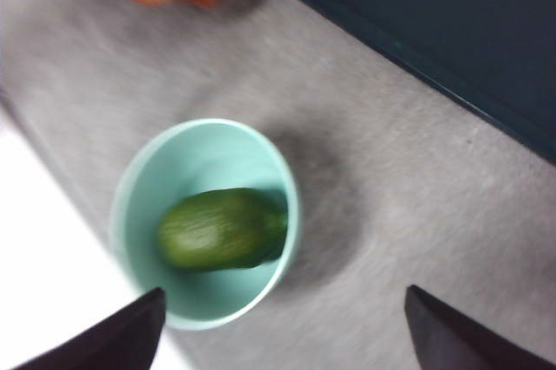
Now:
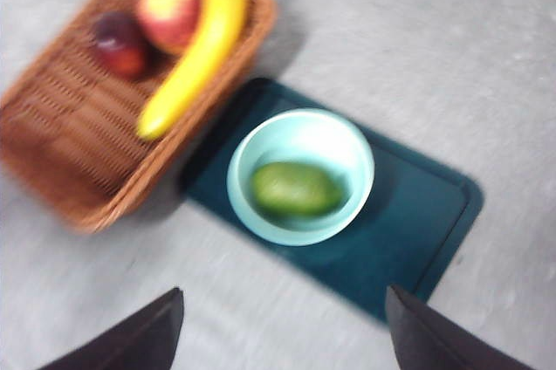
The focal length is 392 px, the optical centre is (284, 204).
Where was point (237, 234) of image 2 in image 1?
[349, 31]
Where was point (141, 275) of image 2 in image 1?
[218, 86]
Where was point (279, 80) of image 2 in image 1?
out of view
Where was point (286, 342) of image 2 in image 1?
[404, 184]
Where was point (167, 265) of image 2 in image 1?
[250, 75]
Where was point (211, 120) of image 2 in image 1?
out of view
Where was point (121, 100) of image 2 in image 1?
out of view
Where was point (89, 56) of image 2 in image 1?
out of view
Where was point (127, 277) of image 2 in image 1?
[202, 88]
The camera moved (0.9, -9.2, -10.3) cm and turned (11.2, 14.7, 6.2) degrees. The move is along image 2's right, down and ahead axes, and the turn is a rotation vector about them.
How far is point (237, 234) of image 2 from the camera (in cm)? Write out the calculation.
In image 1: (349, 31)
Lens distortion: small
Without the rotation = (349, 31) rotated by (-11.2, -14.7, -6.2) degrees = (233, 117)
Shift in y = 117 - 234 = -117 px
Pixels from centre = 117 - 204 = -87 px
Depth = (focal length × move down - pixels from centre × move ahead) / shift = (392 × (-9.2) - (-87) × (-10.3)) / (-117) = (-3606.4 - 896.1) / (-117) = -4502.5 / (-117) = 38.5 cm
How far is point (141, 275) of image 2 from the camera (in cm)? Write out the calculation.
In image 1: (218, 86)
Lens distortion: small
Without the rotation = (218, 86) rotated by (-11.2, -14.7, -6.2) degrees = (103, 174)
Shift in y = 174 - 275 = -101 px
Pixels from centre = 174 - 204 = -30 px
Depth = (focal length × move down - pixels from centre × move ahead) / shift = (392 × (-9.2) - (-30) × (-10.3)) / (-101) = (-3606.4 - 309) / (-101) = -3915.4 / (-101) = 38.8 cm
